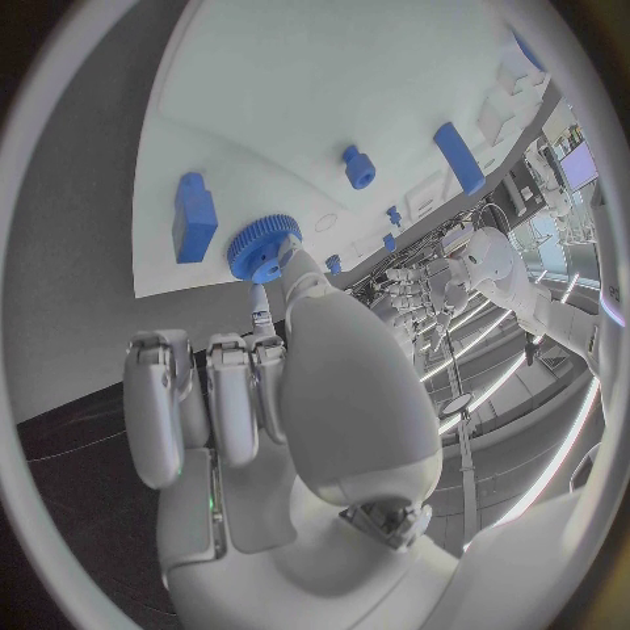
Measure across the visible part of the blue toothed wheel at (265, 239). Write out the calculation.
True span ≈ 5.0 cm
Opposite edges: (241, 279), (281, 214)
Apparent span = √((281 − 241)² + (279 − 214)²) = 76 px
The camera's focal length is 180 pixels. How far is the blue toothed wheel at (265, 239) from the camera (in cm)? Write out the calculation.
Distance from the camera = focal length × true span ÷ apparent span = 180 × 5.0 ÷ 76 = 11.8 cm
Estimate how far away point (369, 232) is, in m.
0.233
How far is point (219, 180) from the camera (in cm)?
6.7
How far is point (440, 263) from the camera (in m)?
0.295
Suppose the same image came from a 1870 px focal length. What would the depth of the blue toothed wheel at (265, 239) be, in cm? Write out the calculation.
Distance from the camera = focal length × true span ÷ apparent span = 1870 × 5.0 ÷ 76 = 123.0 cm
